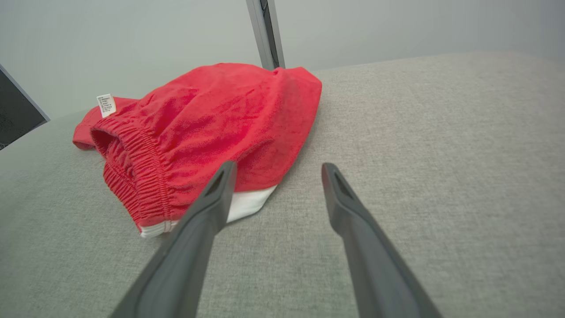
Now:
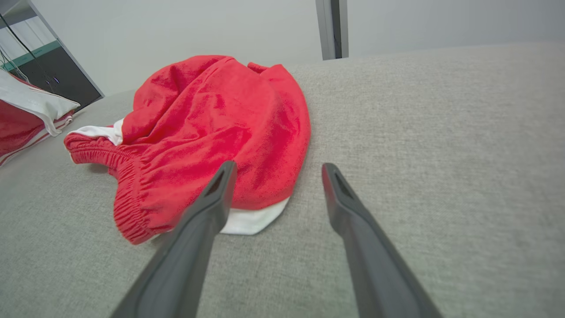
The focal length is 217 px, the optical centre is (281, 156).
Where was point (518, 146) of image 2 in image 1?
[359, 125]
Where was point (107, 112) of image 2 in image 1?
[60, 131]
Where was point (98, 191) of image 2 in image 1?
[61, 191]
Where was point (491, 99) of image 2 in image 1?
[354, 99]
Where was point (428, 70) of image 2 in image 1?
[324, 83]
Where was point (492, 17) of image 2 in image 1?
[391, 39]
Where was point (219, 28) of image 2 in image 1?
[169, 51]
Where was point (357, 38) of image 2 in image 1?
[291, 59]
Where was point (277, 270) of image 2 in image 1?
hidden
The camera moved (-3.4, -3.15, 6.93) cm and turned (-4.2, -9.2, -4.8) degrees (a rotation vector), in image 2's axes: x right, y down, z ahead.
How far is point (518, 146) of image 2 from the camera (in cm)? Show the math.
Match in image 1: (359, 125)
Lens distortion: too large to triangulate
Estimated depth ≈ 12.7 cm
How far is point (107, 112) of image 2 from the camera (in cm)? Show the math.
Match in image 1: (60, 131)
Lens distortion: too large to triangulate
Estimated depth ≈ 40.6 cm
